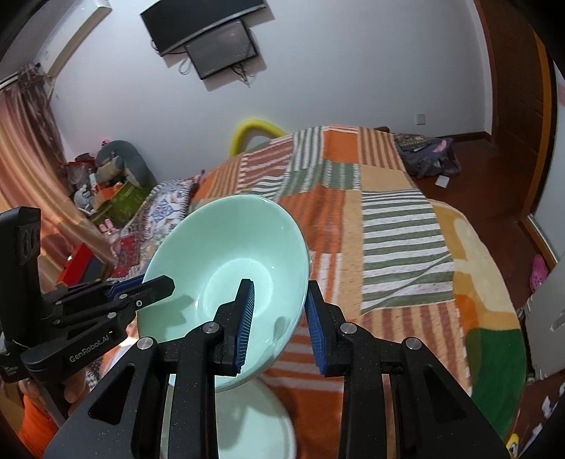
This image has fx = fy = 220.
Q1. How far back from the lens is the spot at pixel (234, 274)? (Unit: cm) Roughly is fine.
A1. Maybe 19 centimetres.

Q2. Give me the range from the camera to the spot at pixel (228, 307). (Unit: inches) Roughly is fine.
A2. Around 4 inches.

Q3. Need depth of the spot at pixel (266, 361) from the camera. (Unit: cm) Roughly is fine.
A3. Roughly 10 centimetres.

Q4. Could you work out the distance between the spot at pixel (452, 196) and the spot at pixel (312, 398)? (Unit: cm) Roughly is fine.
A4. About 138 centimetres.

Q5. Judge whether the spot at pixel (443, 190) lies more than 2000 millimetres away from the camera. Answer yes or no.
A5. no

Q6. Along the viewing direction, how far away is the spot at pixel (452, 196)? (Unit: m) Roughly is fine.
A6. Estimated at 1.00 metres.

